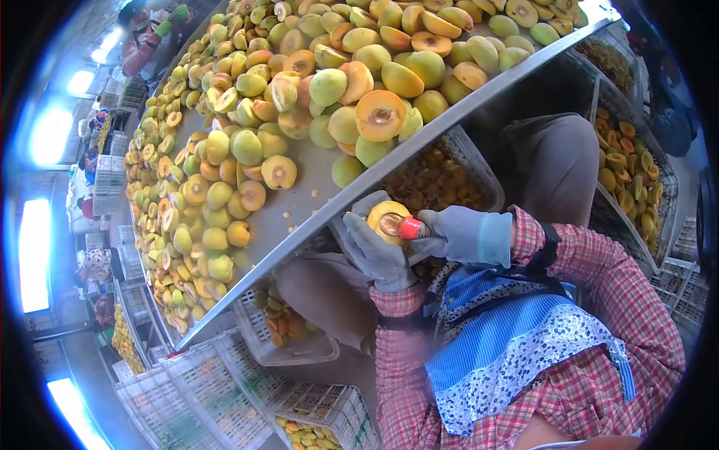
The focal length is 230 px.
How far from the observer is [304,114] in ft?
1.124

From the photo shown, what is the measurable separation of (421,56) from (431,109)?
8.4 centimetres

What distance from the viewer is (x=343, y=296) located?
353mm

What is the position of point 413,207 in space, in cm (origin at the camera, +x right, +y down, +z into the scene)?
(13.5, -5.2, 62.9)

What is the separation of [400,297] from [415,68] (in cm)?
32.1

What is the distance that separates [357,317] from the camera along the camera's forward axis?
362mm

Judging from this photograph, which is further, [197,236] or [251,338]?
[251,338]

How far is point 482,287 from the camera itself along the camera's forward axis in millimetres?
332

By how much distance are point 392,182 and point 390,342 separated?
430 mm

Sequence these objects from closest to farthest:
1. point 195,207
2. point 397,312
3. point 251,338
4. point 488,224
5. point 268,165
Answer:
point 488,224, point 397,312, point 268,165, point 195,207, point 251,338

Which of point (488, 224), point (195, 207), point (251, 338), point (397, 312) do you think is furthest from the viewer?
point (251, 338)

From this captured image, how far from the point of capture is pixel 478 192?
0.504m

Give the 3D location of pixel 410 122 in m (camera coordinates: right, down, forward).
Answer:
(0.058, -0.132, 0.270)

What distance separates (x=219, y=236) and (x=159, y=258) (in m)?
0.340

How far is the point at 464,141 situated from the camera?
0.424 meters

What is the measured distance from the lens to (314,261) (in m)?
0.407

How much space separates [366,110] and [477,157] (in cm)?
27.5

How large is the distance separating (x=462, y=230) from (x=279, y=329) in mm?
682

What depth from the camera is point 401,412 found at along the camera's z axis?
22.3 centimetres

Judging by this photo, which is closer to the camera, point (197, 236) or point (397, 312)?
point (397, 312)

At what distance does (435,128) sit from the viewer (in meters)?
0.267

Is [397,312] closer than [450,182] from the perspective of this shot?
Yes

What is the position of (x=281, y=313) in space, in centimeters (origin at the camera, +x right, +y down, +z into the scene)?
(-27.7, 29.1, 69.5)
